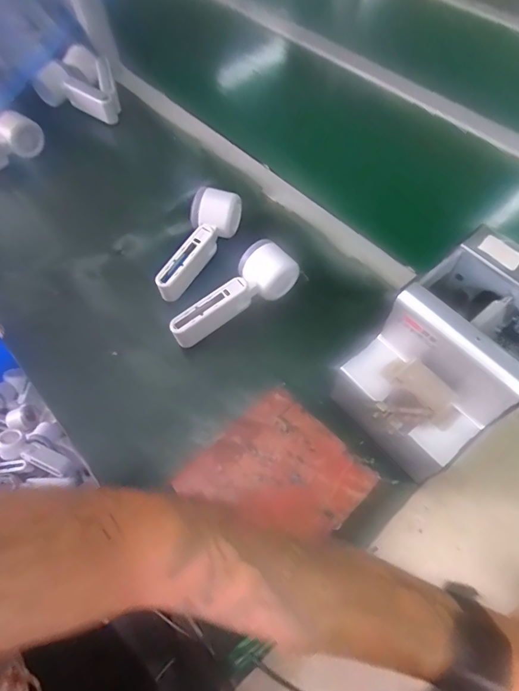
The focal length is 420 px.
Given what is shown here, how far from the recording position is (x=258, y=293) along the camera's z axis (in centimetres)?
49.4

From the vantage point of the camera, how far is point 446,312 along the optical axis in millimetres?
332

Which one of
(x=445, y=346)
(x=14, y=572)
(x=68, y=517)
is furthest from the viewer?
(x=445, y=346)

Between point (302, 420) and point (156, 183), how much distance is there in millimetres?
707

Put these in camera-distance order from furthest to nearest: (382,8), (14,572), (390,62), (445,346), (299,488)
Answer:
(390,62), (382,8), (299,488), (445,346), (14,572)

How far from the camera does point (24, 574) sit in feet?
0.668

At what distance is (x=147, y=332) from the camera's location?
0.586 meters

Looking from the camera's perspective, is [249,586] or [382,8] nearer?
[249,586]

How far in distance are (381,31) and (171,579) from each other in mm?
1368

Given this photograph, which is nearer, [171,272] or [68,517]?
[68,517]

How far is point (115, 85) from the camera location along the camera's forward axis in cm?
63.6

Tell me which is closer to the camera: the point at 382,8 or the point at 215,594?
the point at 215,594

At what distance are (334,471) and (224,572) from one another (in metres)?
0.164

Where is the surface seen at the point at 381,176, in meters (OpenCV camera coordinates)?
(0.549, -0.763, 1.878)

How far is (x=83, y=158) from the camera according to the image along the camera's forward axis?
72.1cm

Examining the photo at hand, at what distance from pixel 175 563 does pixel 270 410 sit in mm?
187

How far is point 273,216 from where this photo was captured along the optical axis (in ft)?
1.932

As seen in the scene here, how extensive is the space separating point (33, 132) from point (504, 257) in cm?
57.8

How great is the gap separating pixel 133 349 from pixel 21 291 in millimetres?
162

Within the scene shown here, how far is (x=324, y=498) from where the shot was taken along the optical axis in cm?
37.1

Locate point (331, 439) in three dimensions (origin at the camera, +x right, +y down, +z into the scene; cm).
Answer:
(6.8, 9.0, 39.6)

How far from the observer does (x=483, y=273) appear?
371 mm

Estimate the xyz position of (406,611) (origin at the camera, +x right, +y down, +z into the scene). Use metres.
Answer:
(0.091, 0.164, 0.257)
